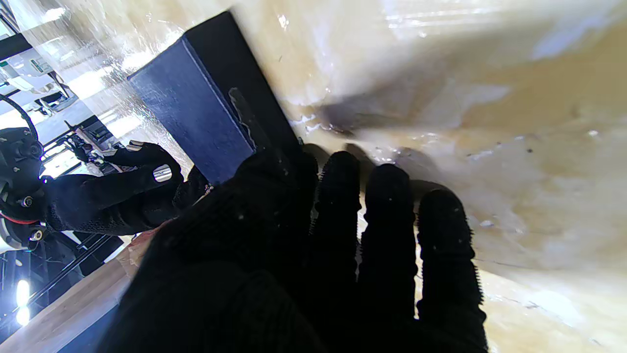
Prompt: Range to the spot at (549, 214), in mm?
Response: That's 86 mm.

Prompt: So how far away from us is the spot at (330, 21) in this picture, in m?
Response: Somewhere near 0.091 m.

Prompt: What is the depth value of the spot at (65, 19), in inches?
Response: That's 11.9 in.

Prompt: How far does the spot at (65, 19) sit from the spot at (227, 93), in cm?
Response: The distance is about 33.2 cm.

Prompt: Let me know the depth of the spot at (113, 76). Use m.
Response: I'd estimate 0.326 m.

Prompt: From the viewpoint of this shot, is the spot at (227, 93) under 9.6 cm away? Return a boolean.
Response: False

